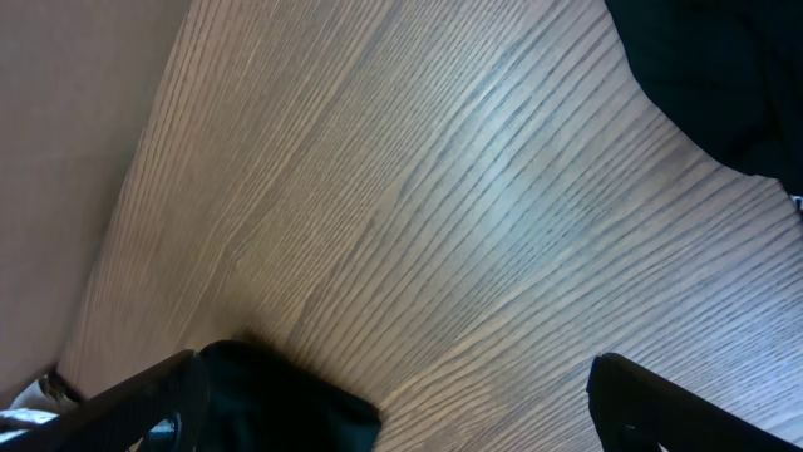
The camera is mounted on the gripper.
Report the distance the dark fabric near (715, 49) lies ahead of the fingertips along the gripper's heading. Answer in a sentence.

In the pointing direction, the distance still to close between the jaws and the dark fabric near (715, 49) is 16.5 centimetres.

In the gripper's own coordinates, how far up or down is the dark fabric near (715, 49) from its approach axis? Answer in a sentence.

For the arm to point straight at the dark fabric near (715, 49), its up/down shift in the gripper's own frame is 6.7 centimetres up.

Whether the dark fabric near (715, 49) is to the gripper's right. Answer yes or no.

Yes.

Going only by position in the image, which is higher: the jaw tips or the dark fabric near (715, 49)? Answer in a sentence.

In the image, the dark fabric near (715, 49) appears higher than the jaw tips.

